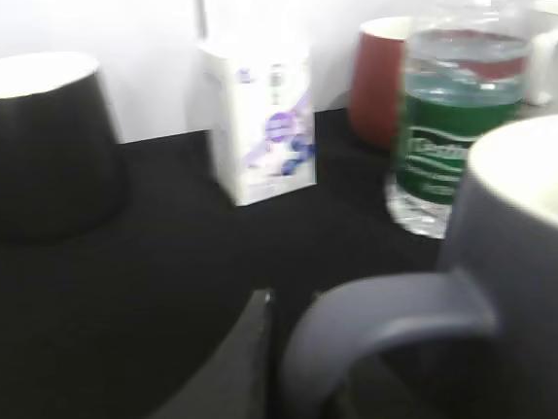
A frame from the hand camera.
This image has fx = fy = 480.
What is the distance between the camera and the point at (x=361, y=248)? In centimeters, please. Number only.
25.6
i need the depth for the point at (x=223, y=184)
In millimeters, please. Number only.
316
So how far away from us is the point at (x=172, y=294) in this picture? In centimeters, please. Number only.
23.1
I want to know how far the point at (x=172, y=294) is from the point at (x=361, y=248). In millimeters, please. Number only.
100
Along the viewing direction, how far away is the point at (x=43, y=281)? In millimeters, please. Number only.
243
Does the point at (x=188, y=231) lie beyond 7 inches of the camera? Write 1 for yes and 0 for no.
1
